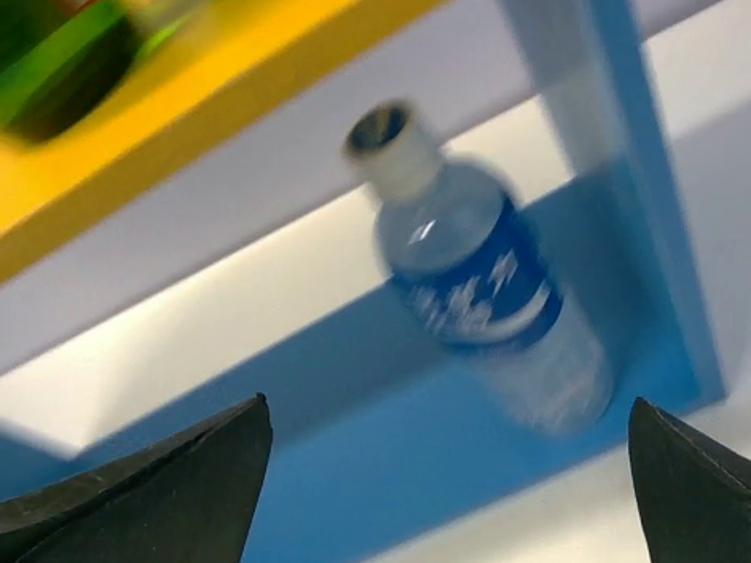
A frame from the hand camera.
Can you estimate how wide the shelved squat bottle at 458,246 actually is?
1) 5.9cm 2) 11.9cm 3) 2.9cm
Answer: 1) 5.9cm
